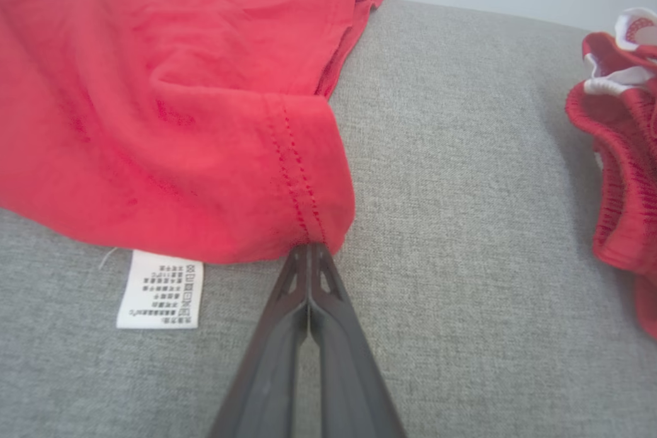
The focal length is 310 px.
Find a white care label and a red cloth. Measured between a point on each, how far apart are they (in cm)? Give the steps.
White care label: at (160, 300), depth ≈ 10.6 cm
Red cloth: at (654, 121), depth ≈ 11.3 cm
Difference in the image plane ≈ 19.9 cm
Depth difference = 11.3 − 10.6 = 0.7 cm
Total distance = √(difference in the image plane² + depth difference²) = √(19.9² + 0.7²) = 19.9 cm
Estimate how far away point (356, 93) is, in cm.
16.2
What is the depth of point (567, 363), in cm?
11.0
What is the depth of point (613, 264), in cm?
11.7
